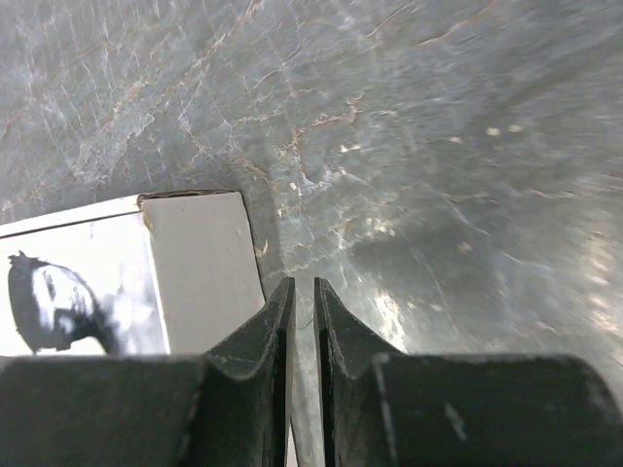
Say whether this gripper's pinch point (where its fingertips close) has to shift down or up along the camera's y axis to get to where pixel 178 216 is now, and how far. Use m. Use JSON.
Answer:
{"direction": "up", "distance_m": 0.029}

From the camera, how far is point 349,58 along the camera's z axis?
163mm

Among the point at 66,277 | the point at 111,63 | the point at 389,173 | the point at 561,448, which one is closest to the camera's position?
the point at 561,448

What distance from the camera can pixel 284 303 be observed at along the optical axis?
0.116 metres

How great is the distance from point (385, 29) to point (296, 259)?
0.110m

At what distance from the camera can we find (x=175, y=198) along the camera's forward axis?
0.540 ft

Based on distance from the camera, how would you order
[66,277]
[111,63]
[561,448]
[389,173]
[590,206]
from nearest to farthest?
[561,448] → [590,206] → [389,173] → [66,277] → [111,63]

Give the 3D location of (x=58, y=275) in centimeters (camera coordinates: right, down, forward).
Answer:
(-12.4, 2.1, 18.7)

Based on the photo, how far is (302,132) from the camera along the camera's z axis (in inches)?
7.06

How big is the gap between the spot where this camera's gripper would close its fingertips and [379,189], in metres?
0.054

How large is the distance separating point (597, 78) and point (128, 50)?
0.238m

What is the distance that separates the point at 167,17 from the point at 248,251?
0.453 feet

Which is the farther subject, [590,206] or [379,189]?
[379,189]

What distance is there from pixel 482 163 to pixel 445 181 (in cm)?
1.5

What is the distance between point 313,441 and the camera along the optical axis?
20.4 centimetres

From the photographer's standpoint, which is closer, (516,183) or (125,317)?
(516,183)

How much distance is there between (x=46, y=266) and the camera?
192 millimetres

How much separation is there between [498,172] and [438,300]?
5.6 centimetres

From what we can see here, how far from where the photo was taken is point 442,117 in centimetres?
14.8

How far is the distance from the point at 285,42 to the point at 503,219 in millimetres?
124

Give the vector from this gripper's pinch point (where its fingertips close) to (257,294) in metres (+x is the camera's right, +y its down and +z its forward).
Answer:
(-0.026, 0.011, 0.052)

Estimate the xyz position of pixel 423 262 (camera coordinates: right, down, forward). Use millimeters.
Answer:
(48, 12, 160)

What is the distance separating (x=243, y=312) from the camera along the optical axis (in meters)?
0.191

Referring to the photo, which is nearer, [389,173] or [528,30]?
[528,30]

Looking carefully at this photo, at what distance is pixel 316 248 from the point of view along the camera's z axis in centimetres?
18.5

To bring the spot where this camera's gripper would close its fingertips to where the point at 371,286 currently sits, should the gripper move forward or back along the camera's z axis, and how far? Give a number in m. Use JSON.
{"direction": "forward", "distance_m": 0.025}

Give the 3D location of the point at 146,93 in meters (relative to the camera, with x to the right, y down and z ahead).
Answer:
(-0.098, -0.084, 0.226)
